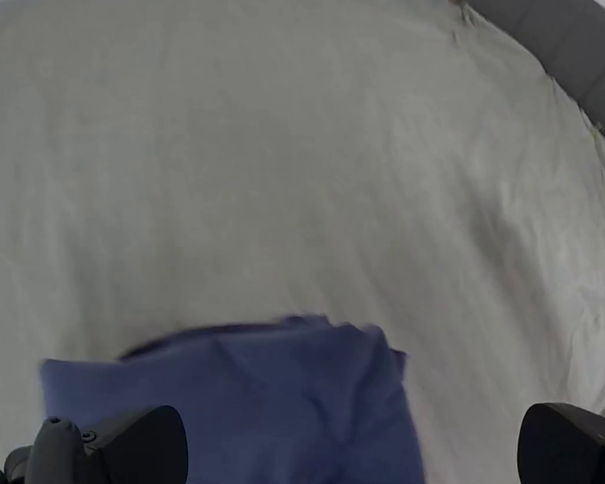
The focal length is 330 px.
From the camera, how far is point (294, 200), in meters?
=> 0.304 meters
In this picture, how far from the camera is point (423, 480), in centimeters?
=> 19.4 centimeters
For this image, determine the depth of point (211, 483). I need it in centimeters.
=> 17.0 centimeters
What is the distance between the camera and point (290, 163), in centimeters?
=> 32.7 centimeters
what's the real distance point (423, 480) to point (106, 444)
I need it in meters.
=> 0.232 meters
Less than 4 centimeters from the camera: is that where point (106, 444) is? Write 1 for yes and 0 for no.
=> 0
